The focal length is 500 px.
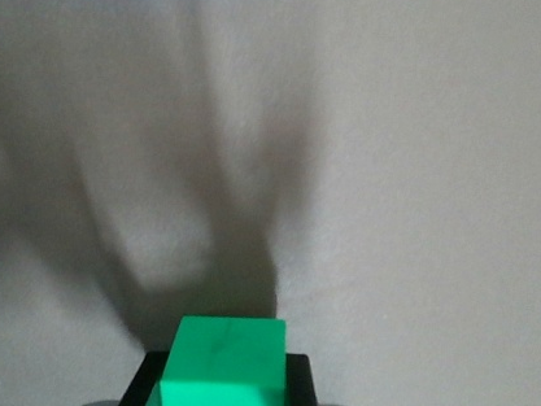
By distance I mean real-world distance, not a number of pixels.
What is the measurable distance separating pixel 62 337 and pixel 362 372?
0.109 m

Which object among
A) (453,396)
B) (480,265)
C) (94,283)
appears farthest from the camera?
(453,396)

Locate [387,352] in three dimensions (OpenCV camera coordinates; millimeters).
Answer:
(44, 56, 189)

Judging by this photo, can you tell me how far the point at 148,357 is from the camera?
156 mm

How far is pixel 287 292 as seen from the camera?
0.561ft

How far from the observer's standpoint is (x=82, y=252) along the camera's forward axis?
15.3 centimetres

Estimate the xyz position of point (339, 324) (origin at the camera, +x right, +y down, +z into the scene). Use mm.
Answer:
(25, 44, 180)

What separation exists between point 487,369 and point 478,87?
113mm

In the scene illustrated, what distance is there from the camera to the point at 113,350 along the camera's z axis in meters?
0.169

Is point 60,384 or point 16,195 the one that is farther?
point 60,384

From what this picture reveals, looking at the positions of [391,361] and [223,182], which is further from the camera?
[391,361]

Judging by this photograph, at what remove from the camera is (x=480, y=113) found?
15.8 centimetres

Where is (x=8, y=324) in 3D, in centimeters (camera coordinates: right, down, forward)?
(-8.5, 3.9, 15.8)

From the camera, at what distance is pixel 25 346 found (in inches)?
6.40

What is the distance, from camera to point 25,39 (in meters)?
0.128

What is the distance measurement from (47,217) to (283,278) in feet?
0.252

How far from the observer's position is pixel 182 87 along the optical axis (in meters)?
0.140

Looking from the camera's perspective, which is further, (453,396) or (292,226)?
(453,396)

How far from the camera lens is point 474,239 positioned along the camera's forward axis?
17.6cm

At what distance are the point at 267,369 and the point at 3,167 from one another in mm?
93

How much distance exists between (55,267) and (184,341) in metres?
0.047

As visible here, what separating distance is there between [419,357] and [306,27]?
0.129 m

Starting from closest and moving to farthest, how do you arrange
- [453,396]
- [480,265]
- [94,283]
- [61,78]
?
[61,78]
[94,283]
[480,265]
[453,396]
